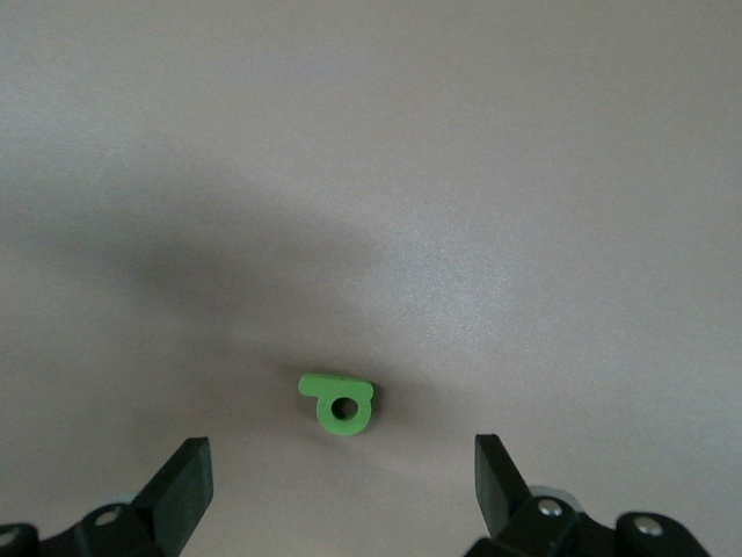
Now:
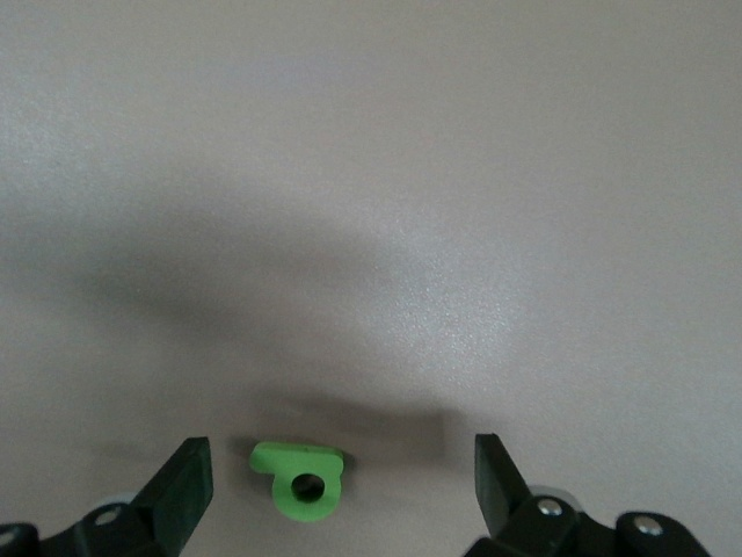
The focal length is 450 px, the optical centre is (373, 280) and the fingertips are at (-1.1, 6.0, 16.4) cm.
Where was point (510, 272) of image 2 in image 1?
[503, 261]
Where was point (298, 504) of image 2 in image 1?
[337, 421]
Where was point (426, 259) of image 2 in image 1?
[425, 248]
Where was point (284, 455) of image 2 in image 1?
[326, 382]
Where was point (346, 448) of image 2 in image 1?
[374, 379]
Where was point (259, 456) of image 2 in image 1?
[305, 383]
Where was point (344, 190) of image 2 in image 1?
[347, 185]
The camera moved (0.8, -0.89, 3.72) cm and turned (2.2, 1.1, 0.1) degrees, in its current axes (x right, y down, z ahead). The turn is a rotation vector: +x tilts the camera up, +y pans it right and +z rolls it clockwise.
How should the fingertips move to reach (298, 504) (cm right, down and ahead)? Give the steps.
In image 1: (337, 421)
Lens distortion: small
Without the rotation = (337, 421) rotated by (-2.2, -1.1, -0.1) degrees = (328, 441)
Shift in y = 441 − 504 = -63 px
Pixels from centre = 441 − 280 = 161 px
Depth = (focal length × move down − pixels from centre × move ahead) ÷ shift = (450 × (-0.89) − 161 × 3.72) ÷ (-63) = (-400.5 − 598.92) ÷ (-63) = -999.42 ÷ (-63) = 15.9 cm
Right of the camera = (x − centre x) × depth ÷ focal length = (298 − 373) × 15.9 ÷ 450 = -2.6 cm
Down from the camera = (y − centre y) × depth ÷ focal length = (504 − 280) × 15.9 ÷ 450 = 7.9 cm
Offset = (right, down, depth) − fingertips = (-2.6, 7.9, 15.9) − (-1.1, 6.0, 16.4) = (-1.5, 1.9, -0.5) cm
Would the fingertips close on that exact spot? no
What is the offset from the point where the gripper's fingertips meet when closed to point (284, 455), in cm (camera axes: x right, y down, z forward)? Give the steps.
In image 1: (326, 382)
Lens distortion: small
Without the rotation = (326, 382) rotated by (-2.2, -1.1, -0.1) degrees = (317, 401)
Shift in y = 401 − 455 = -54 px
Pixels from centre = 401 − 280 = 121 px
Depth = (focal length × move down − pixels from centre × move ahead) ÷ shift = (450 × (-0.89) − 121 × 3.72) ÷ (-54) = (-400.5 − 450.12) ÷ (-54) = -850.62 ÷ (-54) = 15.8 cm
Right of the camera = (x − centre x) × depth ÷ focal length = (284 − 373) × 15.8 ÷ 450 = -3.1 cm
Down from the camera = (y − centre y) × depth ÷ focal length = (455 − 280) × 15.8 ÷ 450 = 6.1 cm
Offset = (right, down, depth) − fingertips = (-3.1, 6.1, 15.8) − (-1.1, 6.0, 16.4) = (-2.0, 0.1, -0.6) cm
Would the fingertips close on that exact spot? maybe
